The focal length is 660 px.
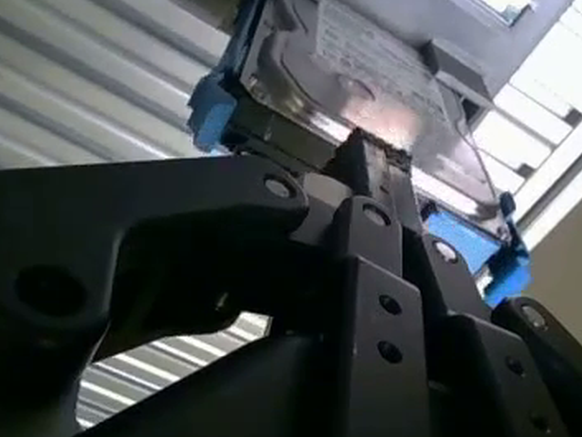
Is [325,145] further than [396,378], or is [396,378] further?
[325,145]

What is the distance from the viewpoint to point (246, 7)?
259mm

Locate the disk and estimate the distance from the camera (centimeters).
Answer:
(350, 83), 21.2 centimeters

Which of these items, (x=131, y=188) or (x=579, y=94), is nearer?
(x=131, y=188)

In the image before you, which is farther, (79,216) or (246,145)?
(246,145)

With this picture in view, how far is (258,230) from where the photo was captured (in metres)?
0.11

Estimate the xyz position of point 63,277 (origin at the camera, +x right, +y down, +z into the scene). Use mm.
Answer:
(-26, 7, 77)

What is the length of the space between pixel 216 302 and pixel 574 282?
1.48m

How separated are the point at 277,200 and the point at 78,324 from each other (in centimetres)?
4.5

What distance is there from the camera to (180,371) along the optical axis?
46.7 centimetres

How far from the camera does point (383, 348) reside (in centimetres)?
8.7

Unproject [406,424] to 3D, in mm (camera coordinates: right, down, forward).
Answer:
(13, 23, 74)

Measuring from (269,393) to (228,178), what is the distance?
4.0 cm

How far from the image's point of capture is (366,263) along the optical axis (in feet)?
0.33

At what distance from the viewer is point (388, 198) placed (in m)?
0.14

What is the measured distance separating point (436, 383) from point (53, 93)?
308 mm

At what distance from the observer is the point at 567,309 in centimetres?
148.1

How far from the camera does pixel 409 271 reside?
123mm
